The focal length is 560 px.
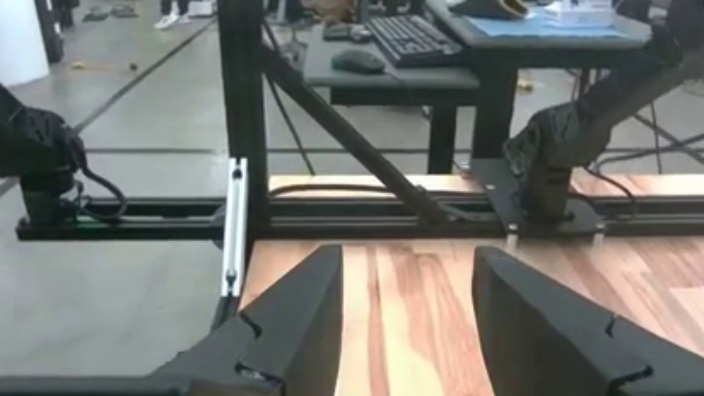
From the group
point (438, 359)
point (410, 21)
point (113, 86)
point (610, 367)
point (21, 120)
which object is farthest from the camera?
point (113, 86)

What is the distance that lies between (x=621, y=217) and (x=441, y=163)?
1004mm

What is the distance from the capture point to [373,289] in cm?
59.0

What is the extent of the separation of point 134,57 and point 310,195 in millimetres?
4409

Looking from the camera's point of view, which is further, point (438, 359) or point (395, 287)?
point (395, 287)

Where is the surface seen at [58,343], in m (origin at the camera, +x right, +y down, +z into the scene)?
(-0.898, 0.446, 1.725)

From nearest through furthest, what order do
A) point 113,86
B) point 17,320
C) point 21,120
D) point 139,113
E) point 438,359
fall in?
point 438,359
point 21,120
point 17,320
point 139,113
point 113,86

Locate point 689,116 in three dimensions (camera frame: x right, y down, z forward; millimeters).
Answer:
(2076, -500, 3353)

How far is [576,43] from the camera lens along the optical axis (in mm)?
1048

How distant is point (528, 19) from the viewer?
1202 millimetres

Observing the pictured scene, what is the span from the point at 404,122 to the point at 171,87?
1.797 metres

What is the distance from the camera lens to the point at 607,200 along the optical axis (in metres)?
0.725

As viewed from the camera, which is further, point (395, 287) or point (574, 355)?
point (395, 287)

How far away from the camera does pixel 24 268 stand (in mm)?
2078

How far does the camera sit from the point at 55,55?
4416 mm

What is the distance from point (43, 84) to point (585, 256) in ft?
14.086

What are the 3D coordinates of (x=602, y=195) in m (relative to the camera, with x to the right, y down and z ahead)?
(0.335, -0.004, 0.738)

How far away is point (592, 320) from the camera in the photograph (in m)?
0.075

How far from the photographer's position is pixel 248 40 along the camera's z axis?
0.565 meters

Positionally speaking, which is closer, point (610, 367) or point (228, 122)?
point (610, 367)

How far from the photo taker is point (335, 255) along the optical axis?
102 millimetres

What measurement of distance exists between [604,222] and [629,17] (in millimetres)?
735
